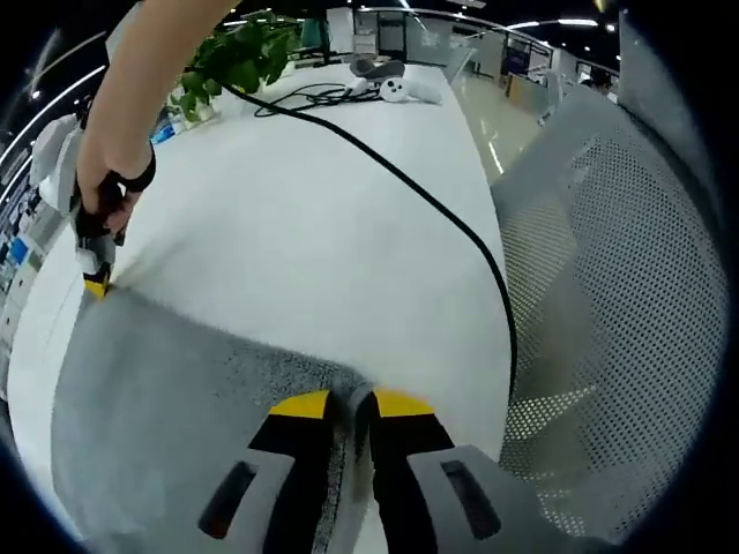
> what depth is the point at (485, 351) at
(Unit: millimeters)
135
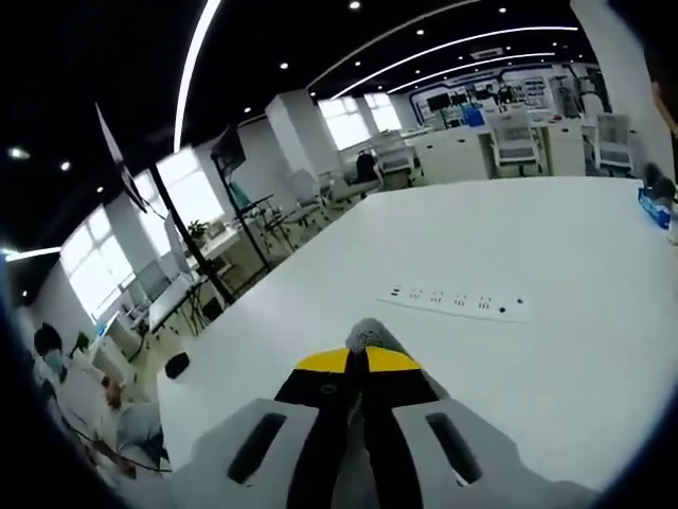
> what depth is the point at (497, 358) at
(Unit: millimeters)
211
